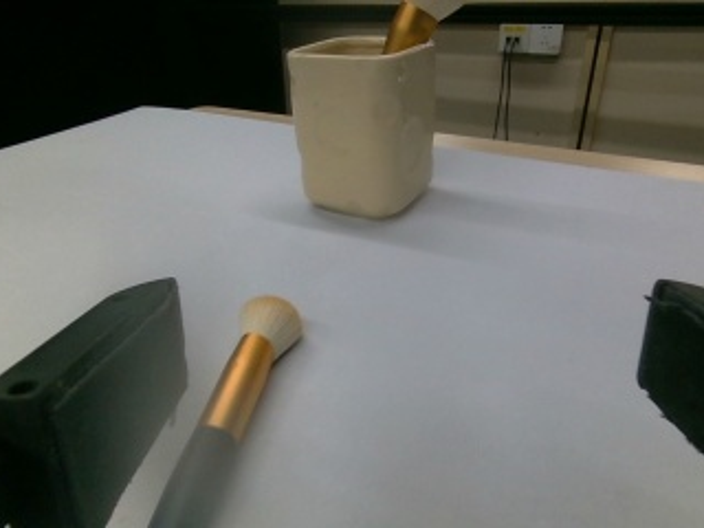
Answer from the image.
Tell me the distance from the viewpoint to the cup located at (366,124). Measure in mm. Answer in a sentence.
I'd say 296 mm.
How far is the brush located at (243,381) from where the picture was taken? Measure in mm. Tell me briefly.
Roughly 189 mm from the viewpoint.
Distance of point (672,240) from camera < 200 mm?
No.
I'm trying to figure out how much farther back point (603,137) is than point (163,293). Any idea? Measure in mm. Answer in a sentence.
That's about 1300 mm.
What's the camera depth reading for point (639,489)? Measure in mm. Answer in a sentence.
The depth is 156 mm.
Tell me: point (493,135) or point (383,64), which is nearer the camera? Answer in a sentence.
I'd say point (383,64).
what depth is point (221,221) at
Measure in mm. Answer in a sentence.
The depth is 351 mm.
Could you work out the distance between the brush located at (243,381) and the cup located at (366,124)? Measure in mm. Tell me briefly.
Best guess: 178 mm.
